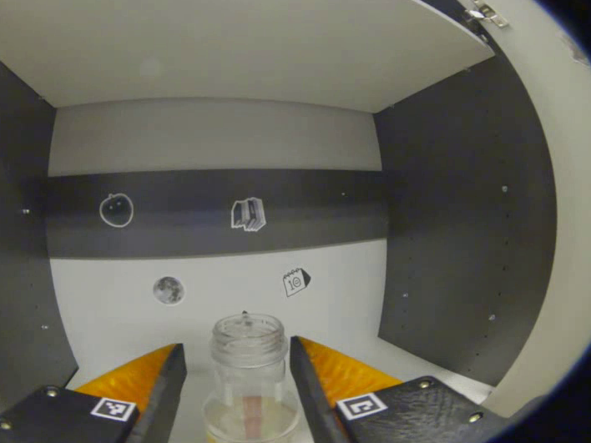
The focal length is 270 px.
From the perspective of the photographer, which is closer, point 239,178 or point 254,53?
point 254,53

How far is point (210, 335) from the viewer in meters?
0.324

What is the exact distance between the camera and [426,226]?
0.354 meters

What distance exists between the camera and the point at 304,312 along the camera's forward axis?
0.378 meters

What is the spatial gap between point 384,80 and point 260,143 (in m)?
0.202

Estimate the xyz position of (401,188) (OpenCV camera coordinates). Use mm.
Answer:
(169, -56, 396)

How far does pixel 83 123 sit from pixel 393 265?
0.527 m

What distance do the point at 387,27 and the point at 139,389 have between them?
1.159ft

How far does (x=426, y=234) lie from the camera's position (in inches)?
14.00

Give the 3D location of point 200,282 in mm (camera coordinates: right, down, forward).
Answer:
(-118, 90, 317)

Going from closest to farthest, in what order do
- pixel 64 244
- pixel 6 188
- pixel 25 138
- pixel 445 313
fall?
pixel 6 188
pixel 25 138
pixel 64 244
pixel 445 313

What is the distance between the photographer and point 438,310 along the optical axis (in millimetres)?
325

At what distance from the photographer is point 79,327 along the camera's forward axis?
250 millimetres

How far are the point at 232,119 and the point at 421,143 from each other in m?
0.272

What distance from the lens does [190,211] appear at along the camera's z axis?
310 millimetres

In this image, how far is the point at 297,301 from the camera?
373mm

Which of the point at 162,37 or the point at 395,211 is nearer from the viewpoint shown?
the point at 162,37

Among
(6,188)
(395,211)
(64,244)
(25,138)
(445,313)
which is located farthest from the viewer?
(395,211)

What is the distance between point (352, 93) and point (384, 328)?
1.432 ft

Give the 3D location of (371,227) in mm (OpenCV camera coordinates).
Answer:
(122, 11, 418)

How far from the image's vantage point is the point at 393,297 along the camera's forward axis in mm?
417

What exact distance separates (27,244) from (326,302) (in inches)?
16.36
